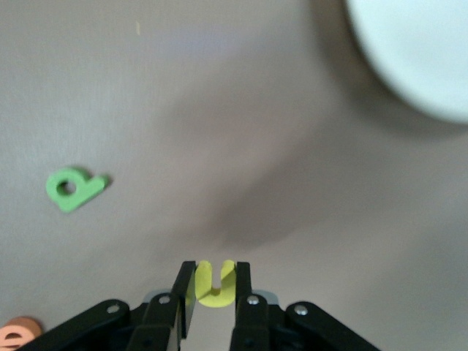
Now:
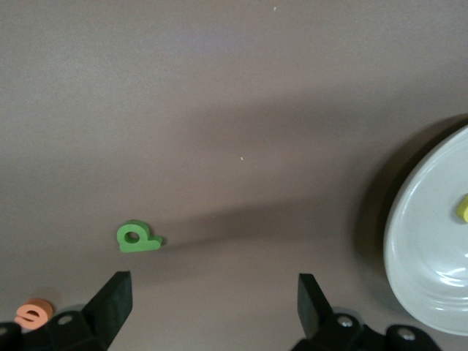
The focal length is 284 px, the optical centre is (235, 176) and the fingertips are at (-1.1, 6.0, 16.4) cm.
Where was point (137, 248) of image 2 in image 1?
[80, 198]
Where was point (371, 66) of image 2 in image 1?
out of view
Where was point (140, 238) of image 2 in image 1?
[78, 185]
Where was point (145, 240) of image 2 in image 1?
[84, 185]
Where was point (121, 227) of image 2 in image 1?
[48, 178]
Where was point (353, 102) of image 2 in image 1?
out of view
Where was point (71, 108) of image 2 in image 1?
out of view
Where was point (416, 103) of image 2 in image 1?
out of view
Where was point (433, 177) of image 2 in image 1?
out of view
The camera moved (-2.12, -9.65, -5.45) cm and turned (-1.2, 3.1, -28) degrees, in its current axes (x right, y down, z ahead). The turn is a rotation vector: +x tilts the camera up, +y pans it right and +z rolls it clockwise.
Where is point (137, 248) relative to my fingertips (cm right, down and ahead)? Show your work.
In image 1: (80, 198)
Lens distortion: small
Without the rotation = (80, 198) rotated by (1.2, -3.1, 28) degrees = (69, 111)
Parallax in y = 111 − 248 = -137 px
Pixels from centre = 111 − 176 = -65 px
Depth = (focal length × move down − pixels from centre × move ahead) / parallax = (284 × (-9.65) − (-65) × (-5.45)) / (-137) = (-2740.6 − 354.25) / (-137) = -3094.85 / (-137) = 22.6 cm
Right of the camera = (x − centre x) × depth / focal length = (137 − 235) × 22.6 / 284 = -7.8 cm
Down from the camera = (y − centre y) × depth / focal length = (248 − 176) × 22.6 / 284 = 5.7 cm
From the fingertips = (right, down, depth) − fingertips = (-7.8, 5.7, 22.6) − (-1.1, 6.0, 16.4) = (-6.7, -0.3, 6.2) cm
If I closed now, would that point be between the fingertips? no
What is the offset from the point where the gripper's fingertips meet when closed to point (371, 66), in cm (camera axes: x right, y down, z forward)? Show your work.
In image 1: out of view, so can't triangulate
Estimated depth ≈ 20.2 cm
Right of the camera ≈ 9.8 cm
Down from the camera ≈ -8.0 cm
From the fingertips = (right, down, depth) − fingertips = (9.8, -8.0, 20.2) − (-1.1, 6.0, 16.4) = (10.9, -14.0, 3.8) cm
If I closed now, would that point be between the fingertips? no
